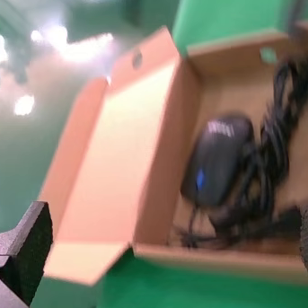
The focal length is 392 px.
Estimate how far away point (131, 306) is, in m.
0.414
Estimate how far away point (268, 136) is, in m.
0.371
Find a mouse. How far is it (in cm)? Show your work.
Pixel: (217, 155)
Opposite edges: (192, 201), (242, 114)
Size in pixels = sqrt((242 - 192)^2 + (201 - 114)^2) = 100 px
Actual size ≈ 10.7 cm
Depth = focal length * actual size / size in pixels = 392 * 10.7 / 100 = 41.9 cm
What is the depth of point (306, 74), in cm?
38.6
